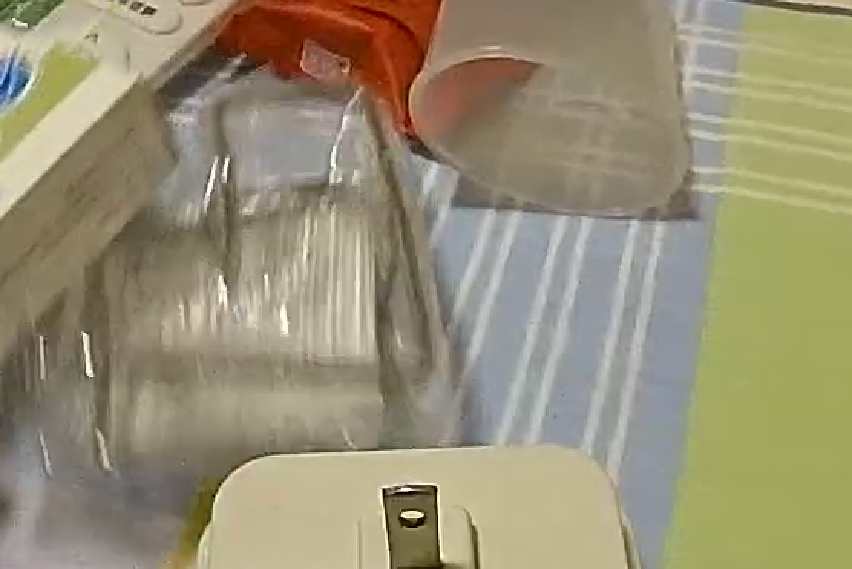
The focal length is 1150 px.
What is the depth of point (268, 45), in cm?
25.6
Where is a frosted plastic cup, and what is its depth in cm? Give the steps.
Pixel: (550, 91)
Edge pixels: (436, 25), (679, 86)
Size in the image = sqrt((679 - 436)^2 + (86 - 25)^2) = 251 px
True size: about 5.0 cm
Depth = focal length * true size / size in the image = 1150 * 5.0 / 251 = 22.9 cm
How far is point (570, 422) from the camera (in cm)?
19.8
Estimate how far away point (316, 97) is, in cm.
24.2
